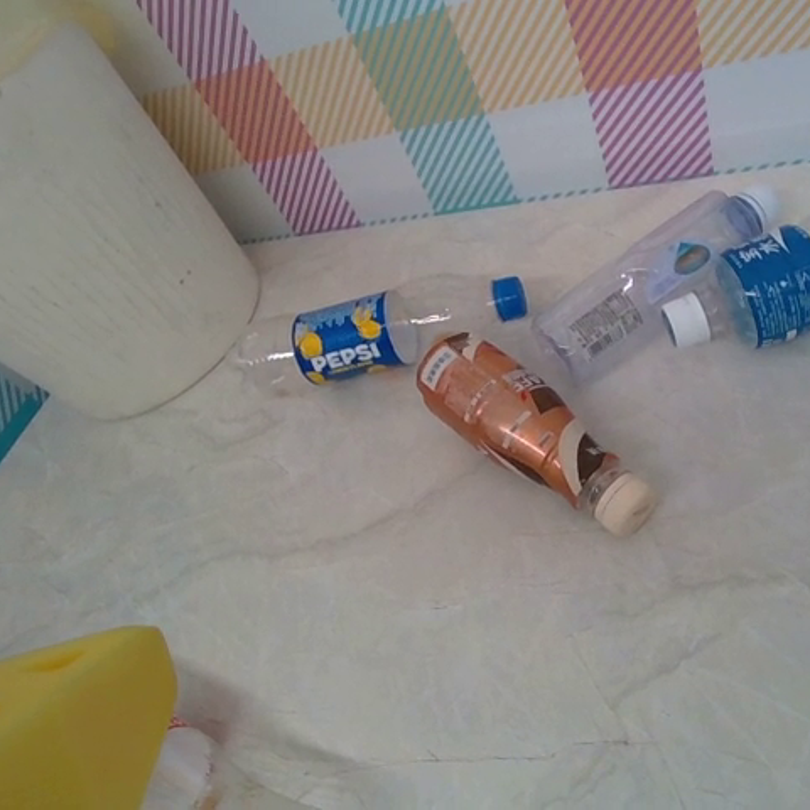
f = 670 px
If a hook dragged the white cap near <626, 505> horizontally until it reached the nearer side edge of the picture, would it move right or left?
Right.
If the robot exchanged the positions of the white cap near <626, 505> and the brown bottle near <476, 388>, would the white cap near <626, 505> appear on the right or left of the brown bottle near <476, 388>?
Left.
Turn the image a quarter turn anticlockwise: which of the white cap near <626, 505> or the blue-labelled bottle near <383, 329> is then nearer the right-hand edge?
The white cap.
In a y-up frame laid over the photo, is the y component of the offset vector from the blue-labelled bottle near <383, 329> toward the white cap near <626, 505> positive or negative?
Negative.
